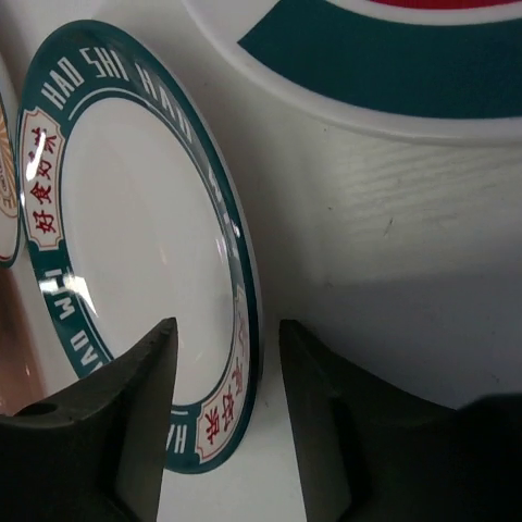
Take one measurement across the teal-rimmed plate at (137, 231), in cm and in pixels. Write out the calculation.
True size ≈ 19.4 cm
Edges: (72, 22), (207, 470)
Size in pixels = √((207 − 72)² + (470 − 22)²) = 468 px
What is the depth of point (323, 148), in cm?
12.6
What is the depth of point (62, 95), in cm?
21.2
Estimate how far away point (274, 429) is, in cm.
17.4
